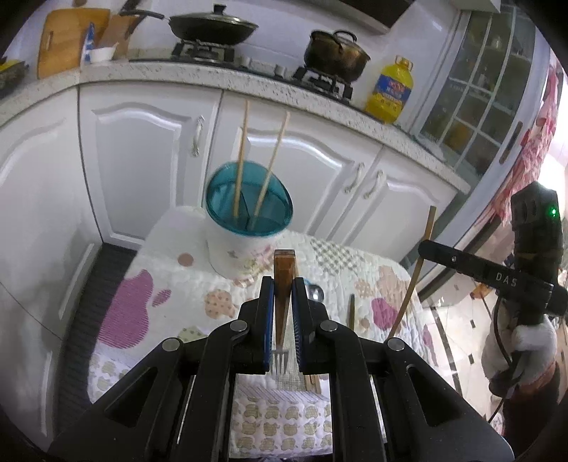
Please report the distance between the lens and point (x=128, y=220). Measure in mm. Approximately 651 millimetres.
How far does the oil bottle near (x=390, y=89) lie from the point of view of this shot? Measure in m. Looks like 0.731 metres.
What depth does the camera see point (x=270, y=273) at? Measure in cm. Point (x=270, y=273) sits about 36.3 centimetres away.
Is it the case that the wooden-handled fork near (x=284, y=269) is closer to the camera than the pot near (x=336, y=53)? Yes
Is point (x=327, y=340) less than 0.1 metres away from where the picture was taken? Yes
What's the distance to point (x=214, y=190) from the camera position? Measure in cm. Its depth is about 28.5 centimetres.
